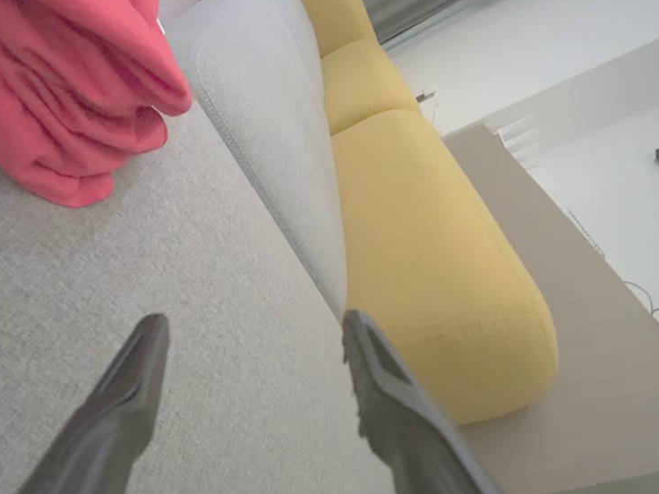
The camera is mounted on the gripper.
depth check: the low beige ledge at column 594, row 375 vs the surface at column 576, row 80, which is farther
Tell me briefly.
The surface at column 576, row 80 is the more distant one.
How much distance separates the camera from the surface at column 141, row 221? Tell me briefly.
The camera is 245 mm from the surface at column 141, row 221.
The surface at column 218, row 2 closer than 610 mm to the lens?
no
How far is the surface at column 39, row 310 from me, looking through this camera? Tell me briefly.
It's roughly 162 mm from the lens.
